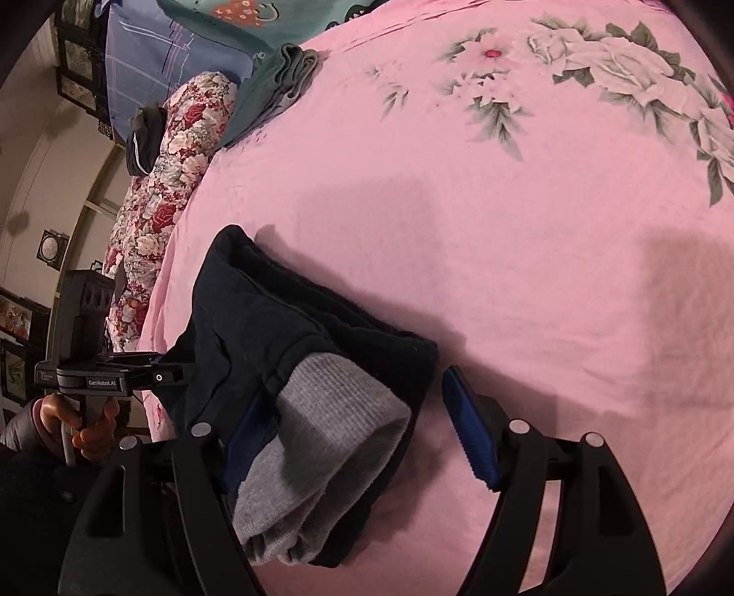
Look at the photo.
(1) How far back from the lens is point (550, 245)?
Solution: 4.1 in
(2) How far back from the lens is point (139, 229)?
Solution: 19.9 in
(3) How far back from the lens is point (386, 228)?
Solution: 6.5 in
